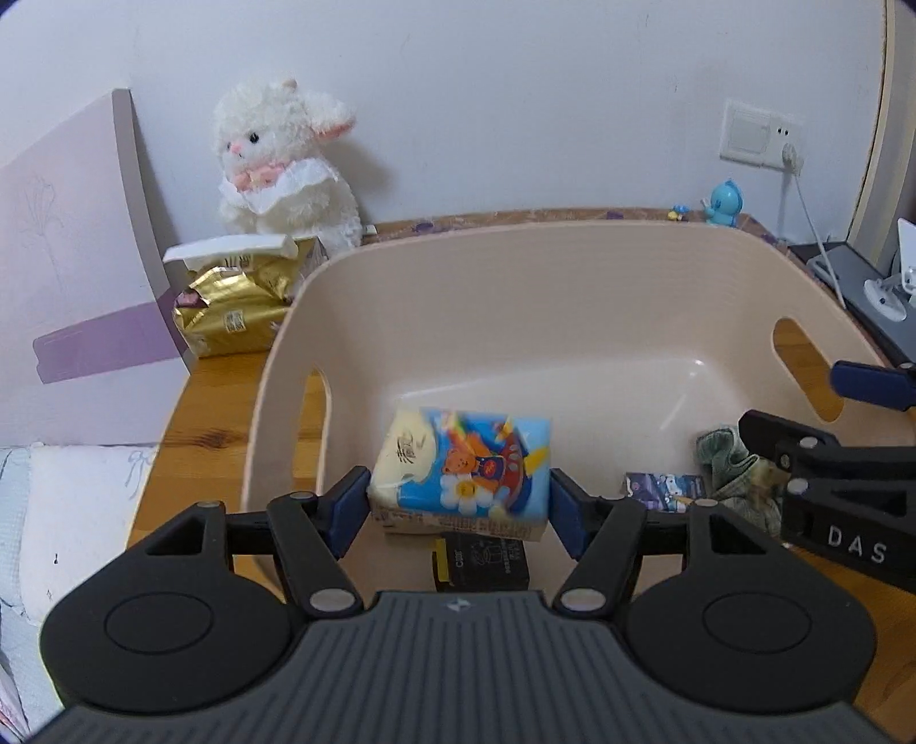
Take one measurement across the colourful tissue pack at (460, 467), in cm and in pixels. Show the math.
Actual size ~ 4.1 cm
Edges: (456, 530), (464, 412)
Size in pixels = sqrt((464 - 456)**2 + (530 - 412)**2) = 118 px
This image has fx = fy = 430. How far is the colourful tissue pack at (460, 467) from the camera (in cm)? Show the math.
Depth = focal length * actual size / size in pixels = 430 * 4.1 / 118 = 14.9 cm
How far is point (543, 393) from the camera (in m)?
0.299
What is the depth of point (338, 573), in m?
0.068
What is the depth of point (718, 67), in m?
0.379
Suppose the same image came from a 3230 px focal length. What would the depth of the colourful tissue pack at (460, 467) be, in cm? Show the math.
Depth = focal length * actual size / size in pixels = 3230 * 4.1 / 118 = 112.2 cm
